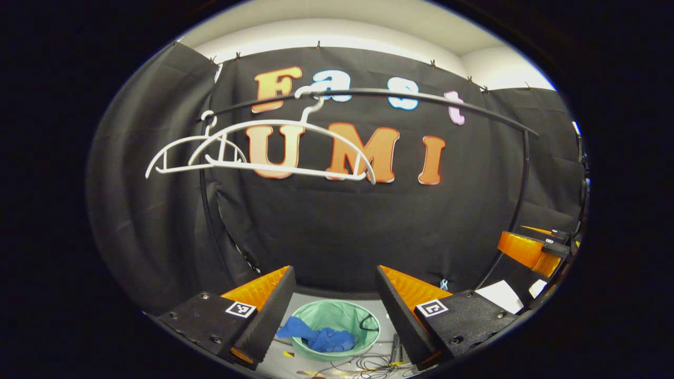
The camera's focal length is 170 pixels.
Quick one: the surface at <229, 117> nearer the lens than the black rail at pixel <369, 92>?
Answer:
no
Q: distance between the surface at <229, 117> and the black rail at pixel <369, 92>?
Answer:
93.5 cm
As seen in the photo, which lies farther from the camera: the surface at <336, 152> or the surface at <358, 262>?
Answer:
the surface at <358, 262>
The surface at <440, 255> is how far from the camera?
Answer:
88.1 cm
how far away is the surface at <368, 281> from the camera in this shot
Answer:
100.4 cm
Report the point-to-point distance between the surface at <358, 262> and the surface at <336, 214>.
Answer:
40.2 cm
